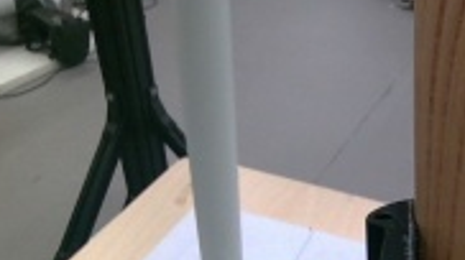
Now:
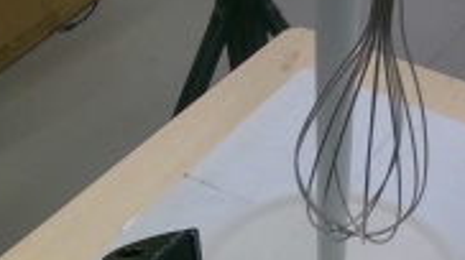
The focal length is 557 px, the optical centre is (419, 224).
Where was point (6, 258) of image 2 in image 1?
out of view
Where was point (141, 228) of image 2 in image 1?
out of view
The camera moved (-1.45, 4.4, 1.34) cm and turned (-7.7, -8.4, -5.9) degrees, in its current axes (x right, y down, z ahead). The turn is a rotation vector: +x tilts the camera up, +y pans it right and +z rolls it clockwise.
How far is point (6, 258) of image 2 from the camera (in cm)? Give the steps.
Same point in image 1: out of view, so can't triangulate
Estimated depth ≈ 41.8 cm
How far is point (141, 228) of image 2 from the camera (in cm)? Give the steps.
Same point in image 1: out of view, so can't triangulate
Estimated depth ≈ 43.0 cm
